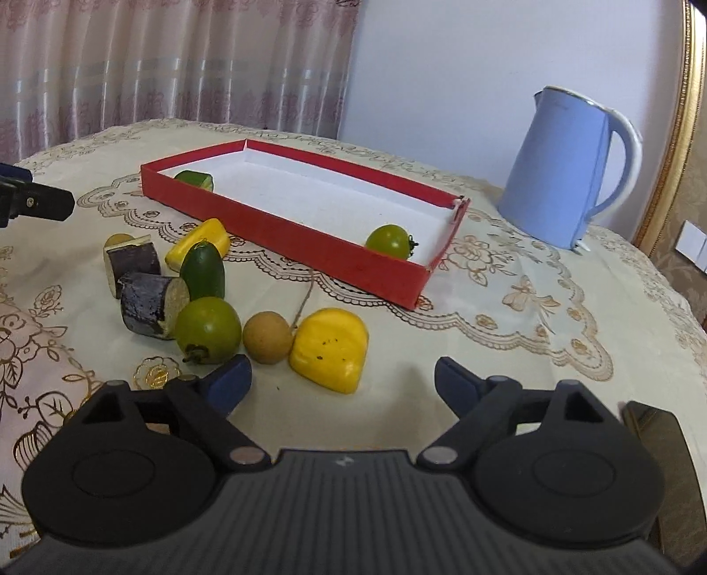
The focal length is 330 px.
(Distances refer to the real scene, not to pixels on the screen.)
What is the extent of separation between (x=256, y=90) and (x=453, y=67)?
2.337 feet

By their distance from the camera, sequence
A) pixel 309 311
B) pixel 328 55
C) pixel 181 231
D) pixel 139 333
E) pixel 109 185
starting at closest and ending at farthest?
pixel 139 333, pixel 309 311, pixel 181 231, pixel 109 185, pixel 328 55

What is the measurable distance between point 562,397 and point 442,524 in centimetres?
5.3

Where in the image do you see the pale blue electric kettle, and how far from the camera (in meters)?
(561, 173), 0.373 meters

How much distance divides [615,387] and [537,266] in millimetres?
177

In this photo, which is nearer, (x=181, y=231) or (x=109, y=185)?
(x=181, y=231)

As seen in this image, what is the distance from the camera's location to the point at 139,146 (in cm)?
48.6

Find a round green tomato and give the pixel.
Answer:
[389, 241]

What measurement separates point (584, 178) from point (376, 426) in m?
0.445

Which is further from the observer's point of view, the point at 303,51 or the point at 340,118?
the point at 340,118

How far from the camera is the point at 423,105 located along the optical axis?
1.091 m

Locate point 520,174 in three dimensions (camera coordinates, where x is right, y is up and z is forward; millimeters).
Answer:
(270, 161, 430)

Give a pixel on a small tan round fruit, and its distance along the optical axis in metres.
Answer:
[267,338], 0.157 metres

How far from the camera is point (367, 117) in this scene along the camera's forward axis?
1262mm

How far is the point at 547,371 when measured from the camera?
191mm

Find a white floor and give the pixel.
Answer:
(309,199)

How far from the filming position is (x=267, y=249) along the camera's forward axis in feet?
0.861

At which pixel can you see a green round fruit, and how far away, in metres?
(207, 330), 0.144 metres

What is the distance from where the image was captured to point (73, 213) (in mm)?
262

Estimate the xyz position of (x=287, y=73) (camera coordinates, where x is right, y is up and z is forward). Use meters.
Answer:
(-0.216, 0.812, 1.099)

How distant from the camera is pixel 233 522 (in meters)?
0.038

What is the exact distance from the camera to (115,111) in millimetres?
718

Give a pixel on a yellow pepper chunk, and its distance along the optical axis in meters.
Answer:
[329, 349], 0.162 meters
